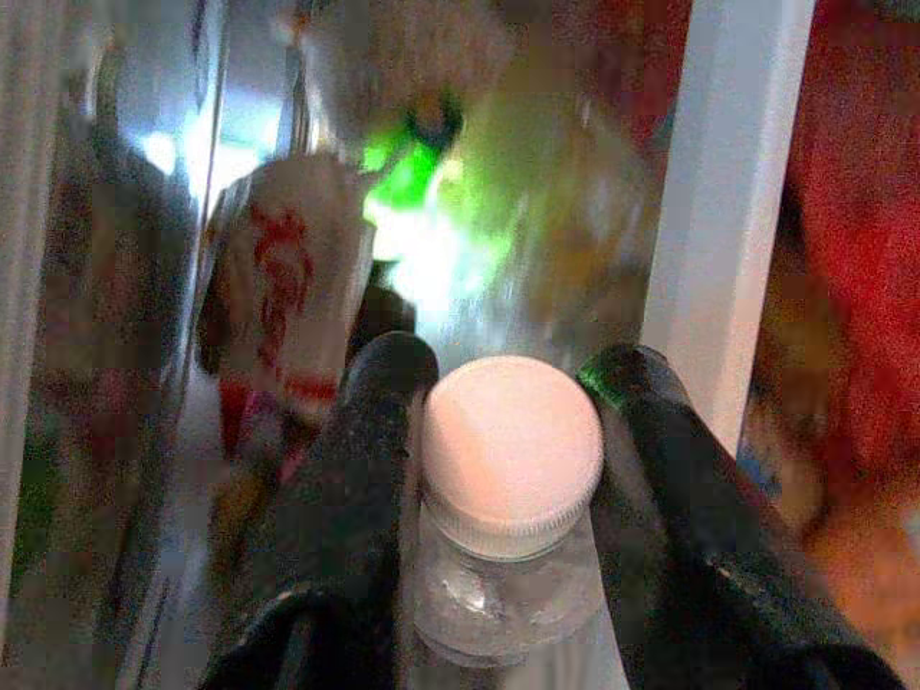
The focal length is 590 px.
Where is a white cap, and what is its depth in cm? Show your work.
Position in the image: (512, 446)
Endpoints: (512, 357), (512, 559)
Apparent size = 559 - 357 = 202 px
Real size: about 2.9 cm
Distance = focal length * real size / apparent size = 590 * 2.9 / 202 = 8.5 cm
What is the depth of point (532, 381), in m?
0.088
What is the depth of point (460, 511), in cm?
7.8
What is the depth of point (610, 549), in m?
0.082
